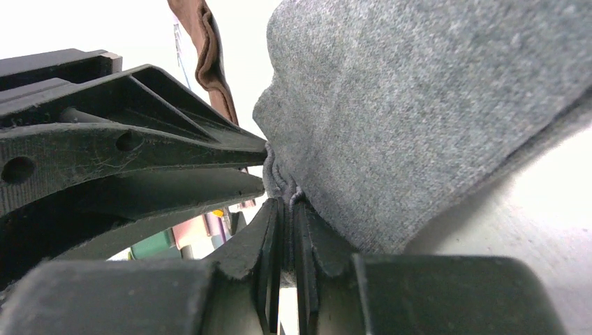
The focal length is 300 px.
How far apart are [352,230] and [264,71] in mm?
111

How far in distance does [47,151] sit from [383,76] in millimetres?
95

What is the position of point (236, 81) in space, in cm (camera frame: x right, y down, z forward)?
(-4.6, -6.8, 24.0)

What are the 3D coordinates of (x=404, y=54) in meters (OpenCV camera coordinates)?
(0.028, -0.028, 0.076)

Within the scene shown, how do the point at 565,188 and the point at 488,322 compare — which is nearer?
the point at 488,322

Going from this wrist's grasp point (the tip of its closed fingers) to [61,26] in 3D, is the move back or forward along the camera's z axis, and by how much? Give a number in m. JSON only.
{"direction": "forward", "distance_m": 0.335}

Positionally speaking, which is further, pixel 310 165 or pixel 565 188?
pixel 310 165

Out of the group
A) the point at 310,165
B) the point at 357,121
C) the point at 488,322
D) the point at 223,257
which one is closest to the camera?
the point at 488,322

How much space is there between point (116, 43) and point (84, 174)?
55.3cm

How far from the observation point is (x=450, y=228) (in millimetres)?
77

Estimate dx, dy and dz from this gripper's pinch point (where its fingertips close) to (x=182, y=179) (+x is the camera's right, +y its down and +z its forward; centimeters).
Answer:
(-5.4, -1.2, 0.7)

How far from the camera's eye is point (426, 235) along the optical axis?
85 millimetres

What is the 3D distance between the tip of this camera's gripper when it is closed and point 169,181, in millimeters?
60

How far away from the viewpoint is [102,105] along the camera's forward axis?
0.118 meters

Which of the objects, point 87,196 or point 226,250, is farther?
point 87,196

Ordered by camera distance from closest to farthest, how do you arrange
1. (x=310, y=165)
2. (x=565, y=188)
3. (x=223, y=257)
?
(x=565, y=188) → (x=223, y=257) → (x=310, y=165)

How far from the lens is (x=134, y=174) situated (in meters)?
0.146

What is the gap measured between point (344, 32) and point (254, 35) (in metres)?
0.103

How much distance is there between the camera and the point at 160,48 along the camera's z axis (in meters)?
0.574

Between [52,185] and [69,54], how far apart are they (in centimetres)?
6.8

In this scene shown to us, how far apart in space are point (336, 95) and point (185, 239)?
78.1 cm

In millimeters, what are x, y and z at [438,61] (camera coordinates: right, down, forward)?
(33, -24, 68)

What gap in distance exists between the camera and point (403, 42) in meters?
0.075

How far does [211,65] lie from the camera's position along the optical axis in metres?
0.277

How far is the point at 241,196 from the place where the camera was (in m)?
0.161

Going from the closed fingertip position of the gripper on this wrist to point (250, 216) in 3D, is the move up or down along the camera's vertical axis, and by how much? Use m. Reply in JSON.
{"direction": "down", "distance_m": 0.030}

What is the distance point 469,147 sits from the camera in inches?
2.59
